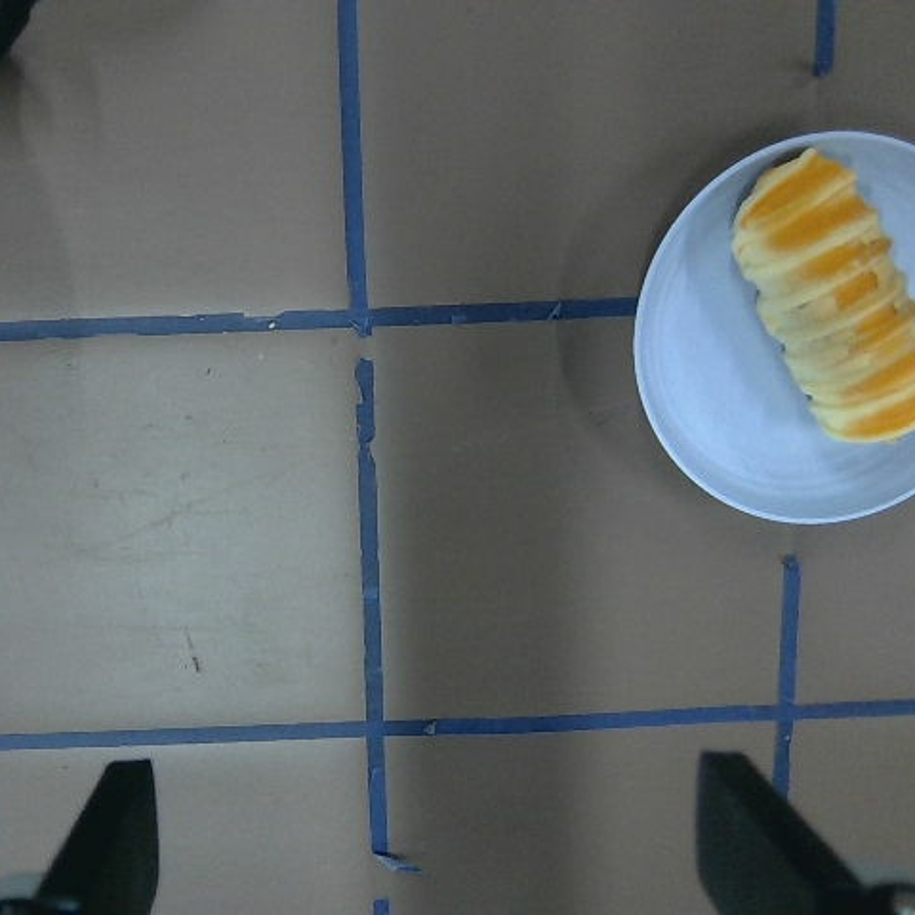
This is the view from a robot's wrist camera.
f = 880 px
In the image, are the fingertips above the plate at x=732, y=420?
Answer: no
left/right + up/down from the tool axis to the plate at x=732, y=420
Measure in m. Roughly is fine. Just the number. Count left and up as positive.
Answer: (-0.19, 0.04)
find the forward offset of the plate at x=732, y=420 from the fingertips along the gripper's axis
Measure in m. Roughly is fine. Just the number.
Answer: 0.33
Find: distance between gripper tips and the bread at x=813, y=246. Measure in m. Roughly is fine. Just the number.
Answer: 0.38
